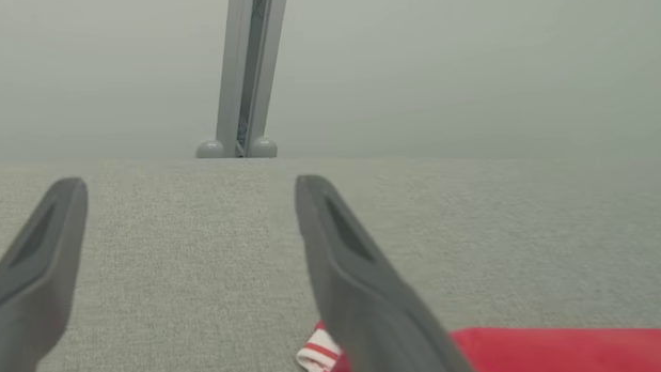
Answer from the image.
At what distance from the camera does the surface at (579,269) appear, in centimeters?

The surface at (579,269) is at a depth of 38.3 cm.

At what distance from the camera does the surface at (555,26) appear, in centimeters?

The surface at (555,26) is at a depth of 80.7 cm.

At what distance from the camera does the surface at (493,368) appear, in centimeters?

The surface at (493,368) is at a depth of 24.5 cm.

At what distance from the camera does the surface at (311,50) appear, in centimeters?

The surface at (311,50) is at a depth of 72.4 cm.

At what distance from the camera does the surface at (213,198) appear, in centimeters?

The surface at (213,198) is at a depth of 37.9 cm.

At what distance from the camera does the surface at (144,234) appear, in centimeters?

The surface at (144,234) is at a depth of 32.5 cm.

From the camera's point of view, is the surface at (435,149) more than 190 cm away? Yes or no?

No

